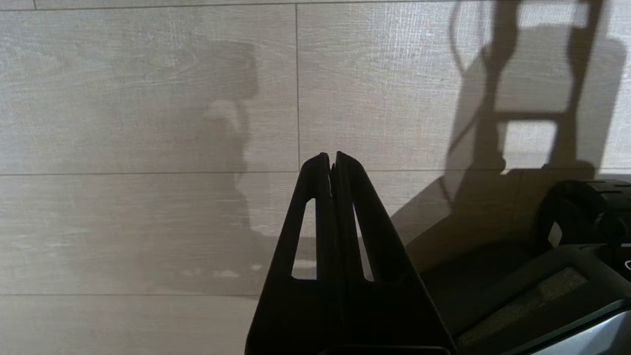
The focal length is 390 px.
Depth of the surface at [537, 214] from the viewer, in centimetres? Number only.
51
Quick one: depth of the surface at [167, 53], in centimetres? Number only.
43
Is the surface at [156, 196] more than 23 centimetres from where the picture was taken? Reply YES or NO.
YES.
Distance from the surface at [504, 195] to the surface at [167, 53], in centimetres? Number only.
44
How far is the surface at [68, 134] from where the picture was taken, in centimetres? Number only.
46
